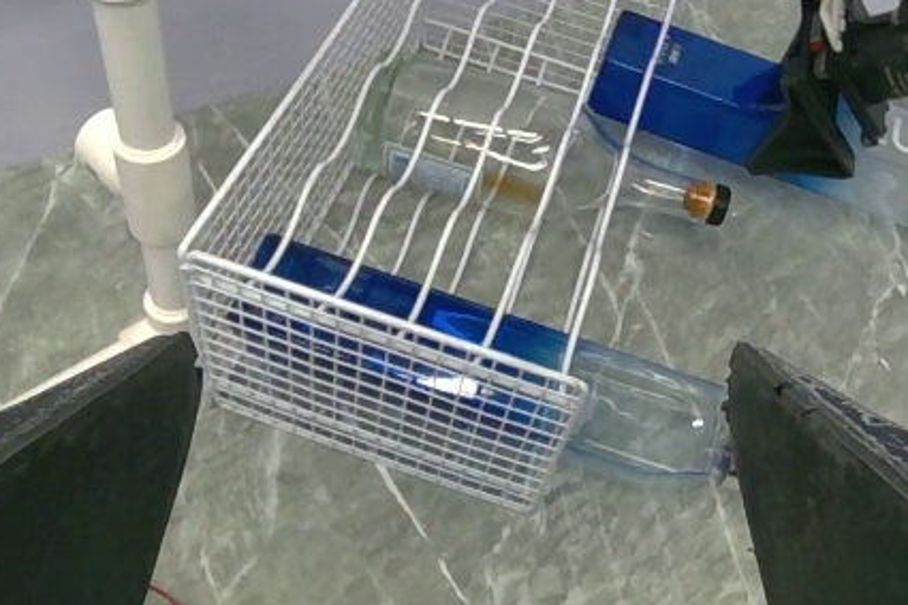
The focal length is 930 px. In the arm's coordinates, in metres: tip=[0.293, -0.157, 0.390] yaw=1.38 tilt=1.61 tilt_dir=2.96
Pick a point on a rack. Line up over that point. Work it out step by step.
Rack: at (364, 398)
Spot straight below the gripper: below the image
Error right in the image ≈ -0.025 m
Error up in the image ≈ 0.182 m
Image right, in the arm's axes = (cos(yaw), sin(yaw)) = (cos(1.38), sin(1.38)) = (0.190, 0.982)
Image up, in the arm's axes = (-sin(yaw), cos(yaw)) = (-0.982, 0.190)
Move = error right · image right + error up · image up = -0.025 · (0.190, 0.982) + 0.182 · (-0.982, 0.190) = (-0.183, 0.010) m
Goal = tip + move = (0.293, -0.157) + (-0.183, 0.010) = (0.110, -0.147) m
Distance to move = √((-0.183)² + 0.010²) = 0.183 m
Lined up before moving (within 0.02 m)? 0.183 ≥ 0.02, so no
